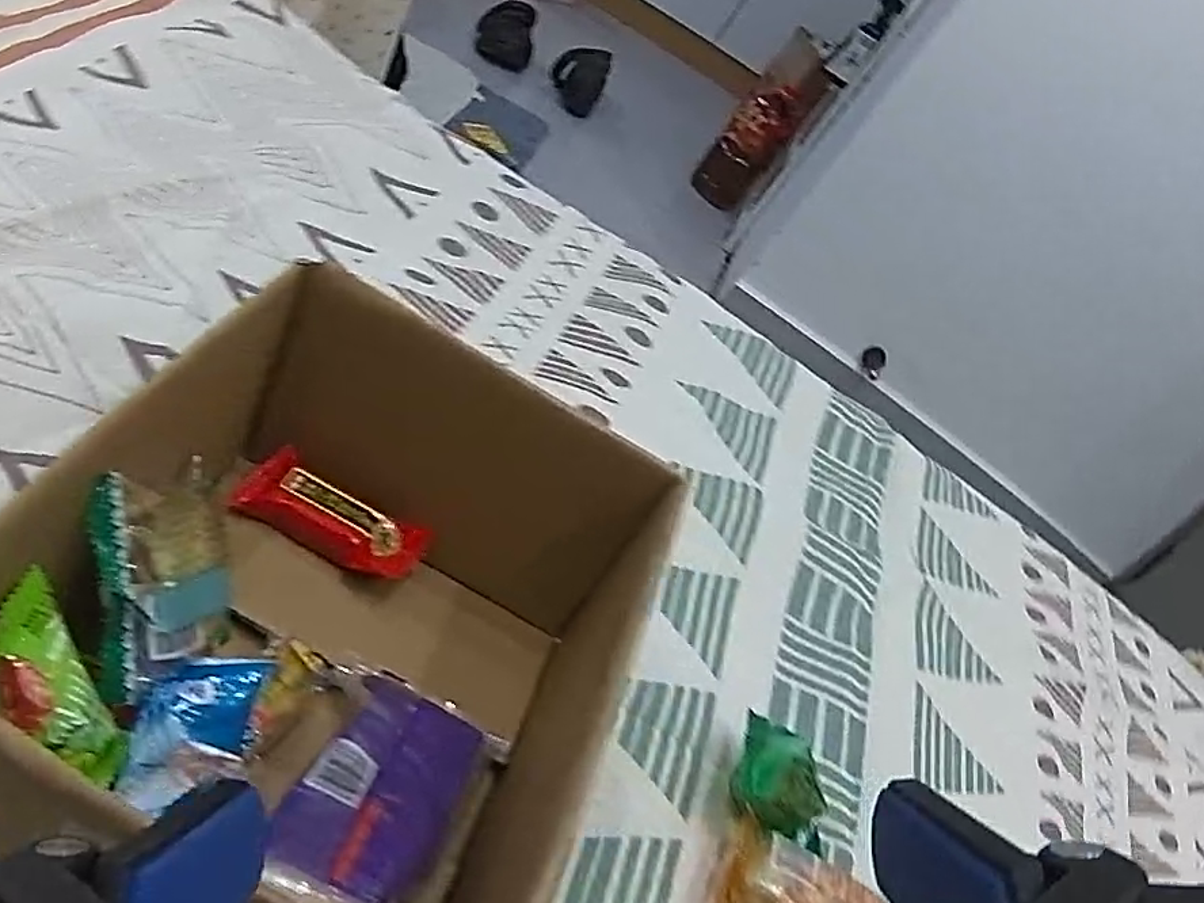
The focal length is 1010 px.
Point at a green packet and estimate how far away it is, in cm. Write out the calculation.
Pixel: (776, 773)
Endpoints: (764, 828), (806, 742)
Size in the image = √((806 − 764)² + (828 − 742)²) = 96 px
Actual size ≈ 3.7 cm
Depth = focal length × actual size / size in the image = 1010 × 3.7 / 96 = 38.9 cm
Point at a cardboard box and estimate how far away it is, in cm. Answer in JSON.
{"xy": [551, 517], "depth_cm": 35.5}
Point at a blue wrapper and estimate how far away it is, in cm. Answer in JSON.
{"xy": [195, 719], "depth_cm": 25.0}
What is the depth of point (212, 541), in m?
0.286
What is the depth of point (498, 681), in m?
0.362
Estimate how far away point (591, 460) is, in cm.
33.6
